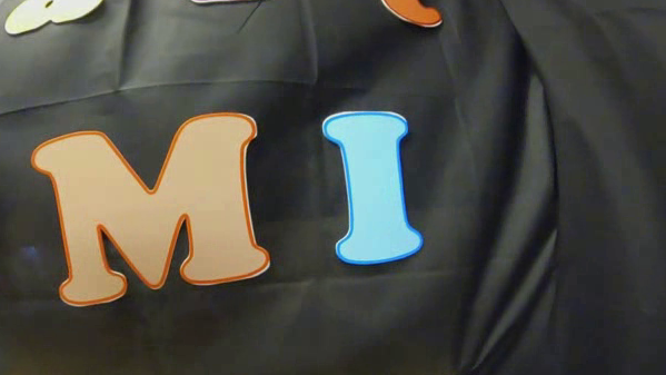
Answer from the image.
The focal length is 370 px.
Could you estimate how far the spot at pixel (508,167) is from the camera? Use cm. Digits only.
67.8

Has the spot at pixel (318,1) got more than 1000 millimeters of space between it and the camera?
no

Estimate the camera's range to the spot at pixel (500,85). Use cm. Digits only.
68.1

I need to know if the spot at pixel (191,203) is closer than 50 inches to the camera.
yes

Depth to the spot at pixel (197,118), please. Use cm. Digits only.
53.1

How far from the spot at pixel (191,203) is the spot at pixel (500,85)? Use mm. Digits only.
669

